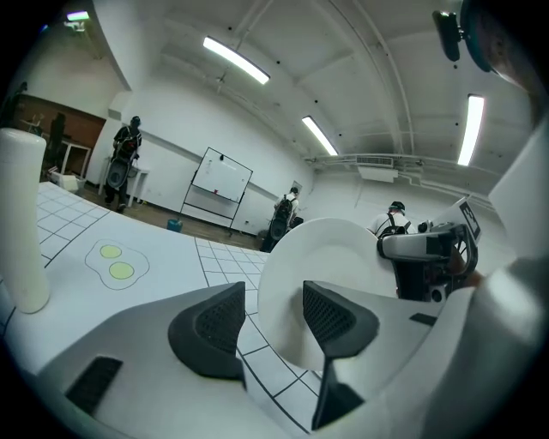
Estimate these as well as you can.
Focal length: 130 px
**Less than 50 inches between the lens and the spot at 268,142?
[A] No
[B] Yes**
[A]

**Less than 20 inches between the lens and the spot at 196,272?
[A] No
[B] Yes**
[B]

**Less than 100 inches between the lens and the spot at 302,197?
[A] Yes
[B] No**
[B]

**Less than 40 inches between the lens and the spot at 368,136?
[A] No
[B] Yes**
[A]

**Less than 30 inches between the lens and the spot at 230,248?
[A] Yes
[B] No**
[A]

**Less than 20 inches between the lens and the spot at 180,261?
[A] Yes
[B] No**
[A]

